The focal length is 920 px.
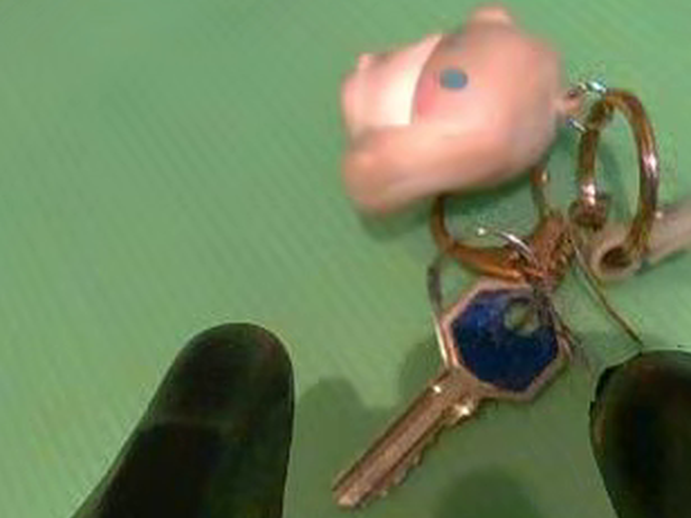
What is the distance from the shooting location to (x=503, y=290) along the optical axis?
0.14 metres

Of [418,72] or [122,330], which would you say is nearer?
[418,72]

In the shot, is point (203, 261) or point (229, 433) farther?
point (203, 261)

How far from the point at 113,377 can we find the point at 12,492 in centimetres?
2.7

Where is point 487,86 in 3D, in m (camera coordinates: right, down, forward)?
(0.021, -0.025, 0.135)

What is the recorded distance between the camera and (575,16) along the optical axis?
0.17 metres

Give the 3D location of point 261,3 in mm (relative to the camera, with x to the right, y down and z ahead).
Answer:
(-18, -56, 207)

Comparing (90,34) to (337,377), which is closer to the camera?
(337,377)

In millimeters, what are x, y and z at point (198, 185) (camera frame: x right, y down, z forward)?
(-29, -15, 186)

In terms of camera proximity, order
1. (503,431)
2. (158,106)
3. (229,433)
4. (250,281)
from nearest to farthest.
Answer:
(229,433) → (503,431) → (250,281) → (158,106)

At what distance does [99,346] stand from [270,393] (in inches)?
3.42

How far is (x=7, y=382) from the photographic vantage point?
17.8 centimetres

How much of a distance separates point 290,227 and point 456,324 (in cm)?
4.5

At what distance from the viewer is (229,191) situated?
0.18 metres

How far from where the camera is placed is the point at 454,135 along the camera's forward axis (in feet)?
0.45

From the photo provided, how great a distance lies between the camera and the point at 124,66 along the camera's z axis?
21.3 centimetres

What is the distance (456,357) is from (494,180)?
2.8cm

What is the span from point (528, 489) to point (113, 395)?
3.11 inches

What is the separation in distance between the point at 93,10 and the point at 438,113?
0.12 metres

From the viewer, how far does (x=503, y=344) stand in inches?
5.37

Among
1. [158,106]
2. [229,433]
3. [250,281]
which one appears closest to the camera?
[229,433]

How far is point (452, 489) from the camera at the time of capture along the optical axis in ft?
0.44

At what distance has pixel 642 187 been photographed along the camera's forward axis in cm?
13.3
